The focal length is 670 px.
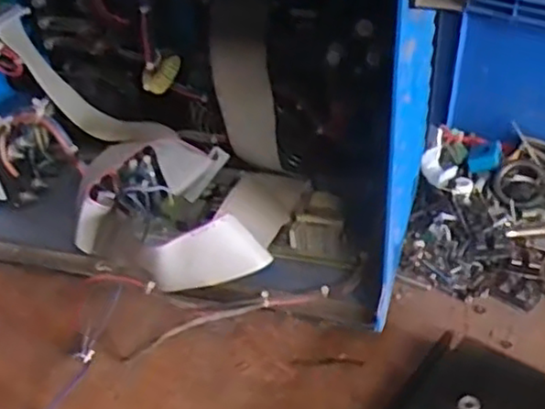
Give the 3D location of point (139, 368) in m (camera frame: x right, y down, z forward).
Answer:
(-0.098, 0.122, 0.497)

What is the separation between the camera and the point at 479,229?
0.592 metres

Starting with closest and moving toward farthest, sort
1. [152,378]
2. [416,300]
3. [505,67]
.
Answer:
1. [152,378]
2. [416,300]
3. [505,67]

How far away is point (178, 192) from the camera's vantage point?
58.1 centimetres

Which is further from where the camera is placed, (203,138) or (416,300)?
(203,138)

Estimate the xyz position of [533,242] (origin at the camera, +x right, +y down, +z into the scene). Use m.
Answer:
(0.229, 0.034, 0.577)

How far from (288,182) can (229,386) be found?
0.188 meters

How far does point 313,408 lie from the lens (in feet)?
1.560

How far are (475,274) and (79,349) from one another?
13.04 inches

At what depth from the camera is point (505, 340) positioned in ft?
1.681

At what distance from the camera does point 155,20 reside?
53.9 cm

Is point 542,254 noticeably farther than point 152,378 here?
Yes

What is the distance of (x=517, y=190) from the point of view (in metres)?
0.599

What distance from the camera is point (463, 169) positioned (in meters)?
0.632

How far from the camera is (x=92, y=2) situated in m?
0.564

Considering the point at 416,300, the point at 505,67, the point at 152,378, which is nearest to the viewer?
the point at 152,378

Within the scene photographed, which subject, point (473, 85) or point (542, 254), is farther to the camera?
point (473, 85)

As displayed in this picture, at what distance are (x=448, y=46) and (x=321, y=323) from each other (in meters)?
0.297

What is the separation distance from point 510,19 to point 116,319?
423 mm

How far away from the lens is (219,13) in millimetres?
558

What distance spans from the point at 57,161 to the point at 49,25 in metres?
0.135

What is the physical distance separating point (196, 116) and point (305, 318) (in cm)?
22.4

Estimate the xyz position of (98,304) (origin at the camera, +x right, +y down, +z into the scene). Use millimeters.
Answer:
(-137, 80, 531)
